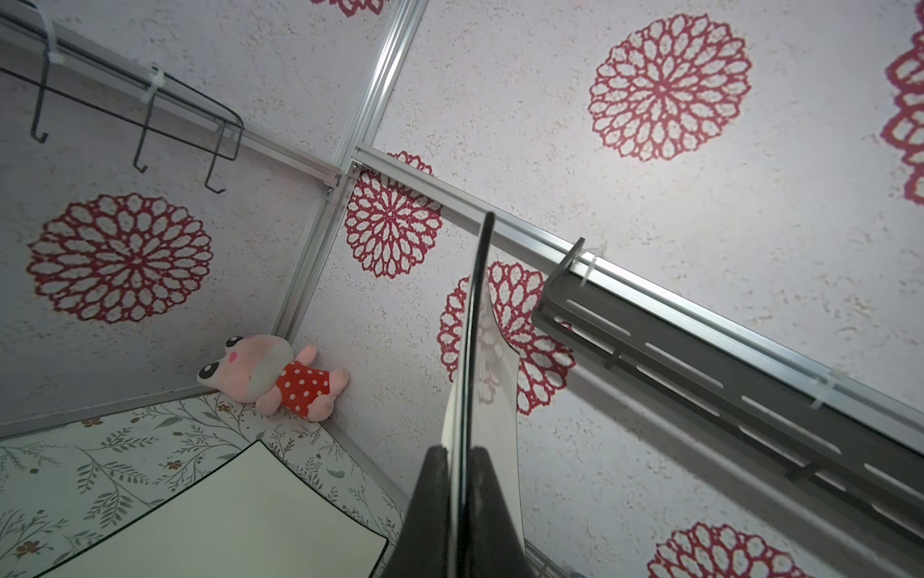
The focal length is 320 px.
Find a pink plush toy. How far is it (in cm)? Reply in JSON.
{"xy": [261, 374], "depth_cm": 49.8}
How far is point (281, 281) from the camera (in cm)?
60.9
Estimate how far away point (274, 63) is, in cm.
44.7
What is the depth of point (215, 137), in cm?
42.9
